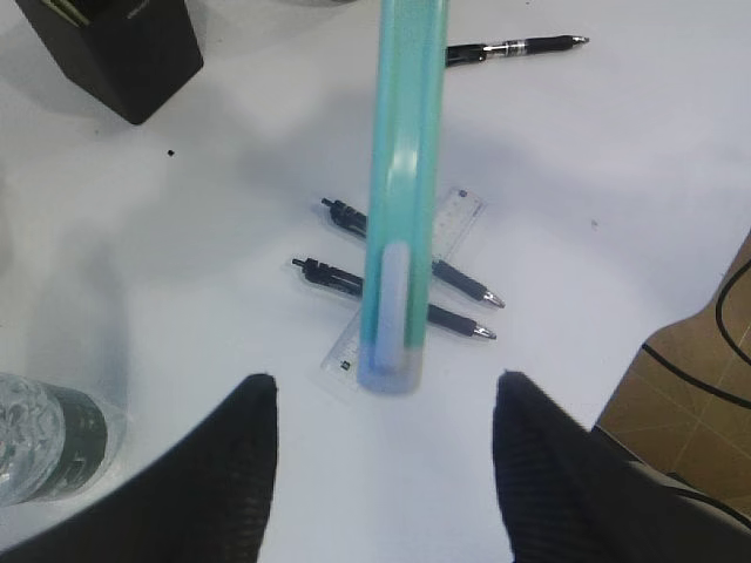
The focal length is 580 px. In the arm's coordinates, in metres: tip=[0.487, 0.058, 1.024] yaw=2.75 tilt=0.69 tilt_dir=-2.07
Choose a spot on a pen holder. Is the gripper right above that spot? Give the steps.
Pen holder: pixel (136, 53)
Where the gripper would land: (346, 439)
Error right in the image ≈ -0.142 m
Error up in the image ≈ 0.237 m
Image right, in the arm's axes = (cos(yaw), sin(yaw)) = (cos(2.75), sin(2.75)) = (-0.924, 0.382)
Image up, in the arm's axes = (-sin(yaw), cos(yaw)) = (-0.382, -0.924)
Move = error right × image right + error up × image up = -0.142 × (-0.924, 0.382) + 0.237 × (-0.382, -0.924) = (0.041, -0.273) m
Goal = tip + move = (0.487, 0.058) + (0.041, -0.273) = (0.528, -0.215) m
Distance to move = √(0.041² + (-0.273)²) = 0.276 m
Lined up (within 0.02 m)? 0.276 ≥ 0.02, so no
